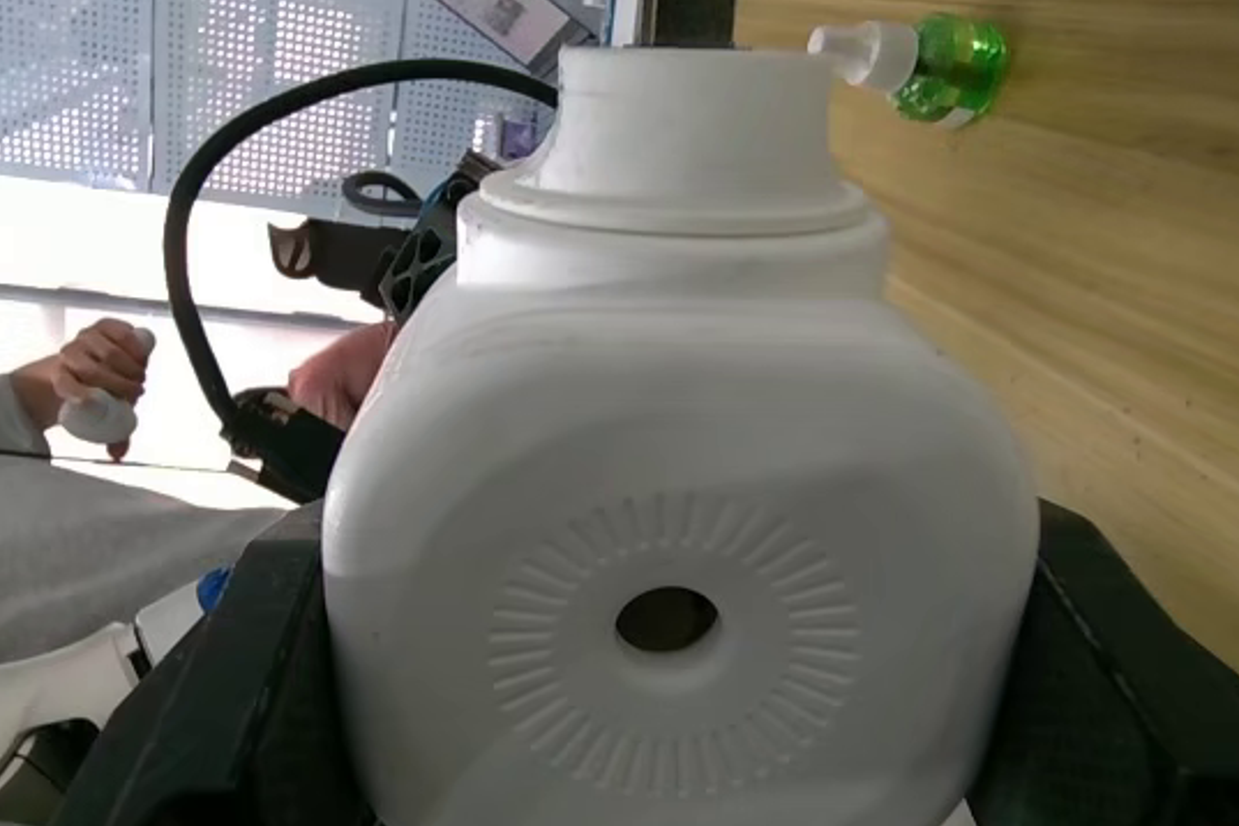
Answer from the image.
xyz of the green bottle relative to the camera, in inches, axes x right, y down, z forward. (6.1, -5.8, 14.8)
